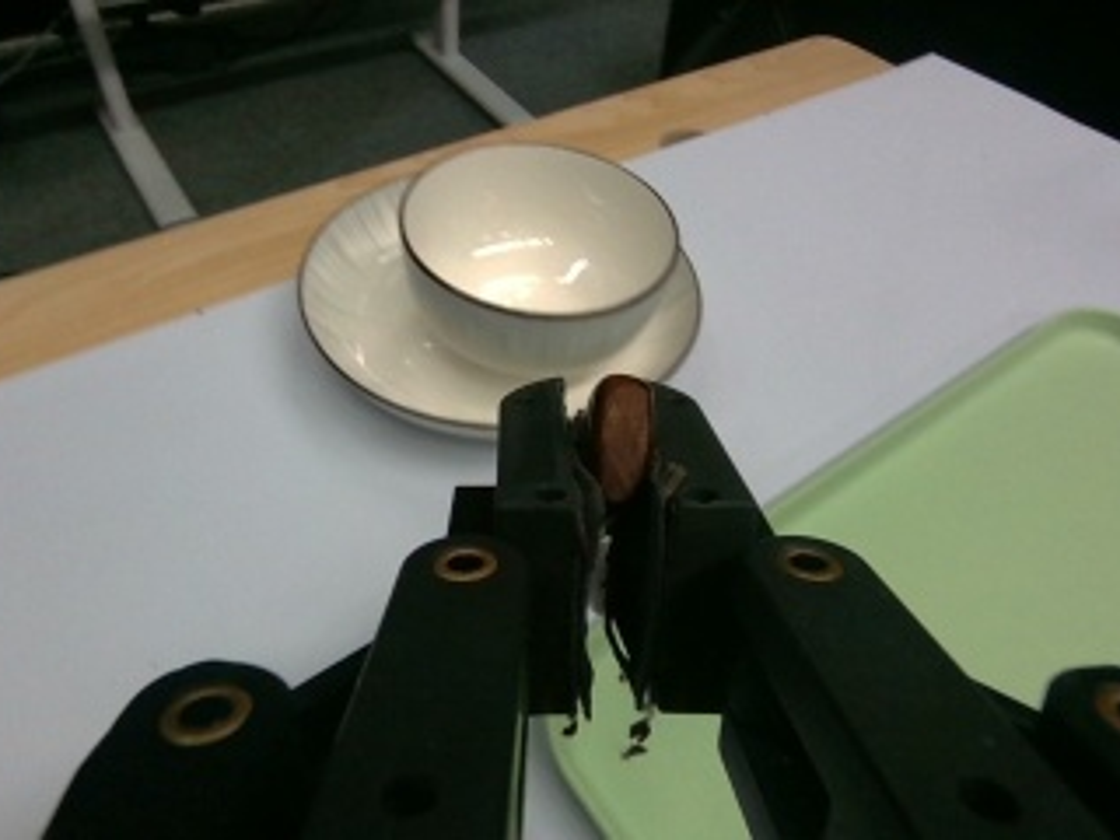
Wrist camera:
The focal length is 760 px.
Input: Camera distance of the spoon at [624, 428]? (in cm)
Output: 9.2 centimeters.
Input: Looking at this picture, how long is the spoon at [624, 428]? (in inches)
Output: 0.6 inches.
